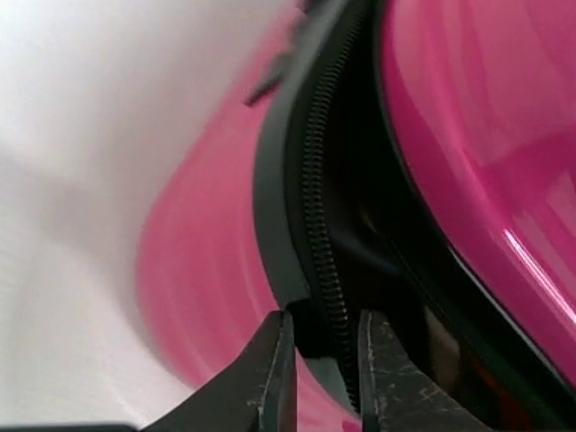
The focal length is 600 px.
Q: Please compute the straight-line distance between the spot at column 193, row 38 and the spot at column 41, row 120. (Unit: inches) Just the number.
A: 3.5
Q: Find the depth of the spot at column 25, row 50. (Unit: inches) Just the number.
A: 9.7
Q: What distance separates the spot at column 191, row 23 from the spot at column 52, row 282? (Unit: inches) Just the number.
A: 5.6
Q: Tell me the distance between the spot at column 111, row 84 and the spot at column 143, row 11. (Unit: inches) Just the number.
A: 1.6
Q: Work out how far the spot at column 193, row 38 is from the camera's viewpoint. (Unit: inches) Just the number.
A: 11.7
